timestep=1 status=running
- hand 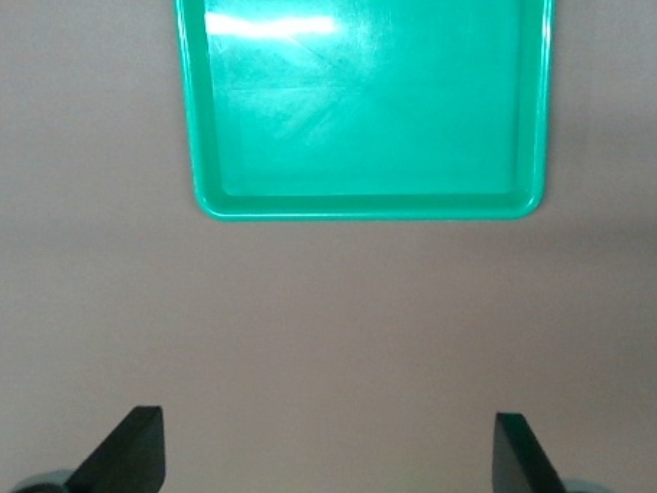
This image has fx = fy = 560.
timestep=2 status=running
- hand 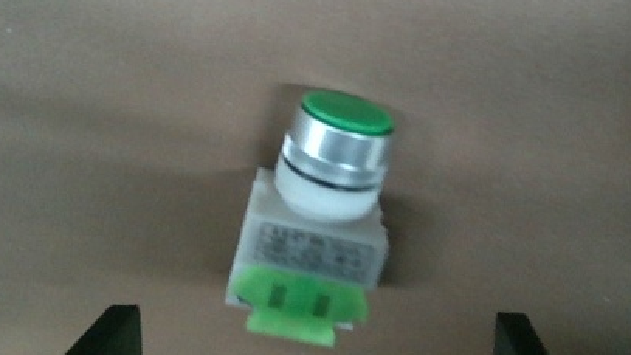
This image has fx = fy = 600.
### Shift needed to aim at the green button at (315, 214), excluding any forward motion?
Move the gripper 0.0 cm to the left and 3.9 cm up.

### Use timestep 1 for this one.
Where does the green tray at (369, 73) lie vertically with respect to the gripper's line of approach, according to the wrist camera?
That's 18.0 cm up, gripper frame.

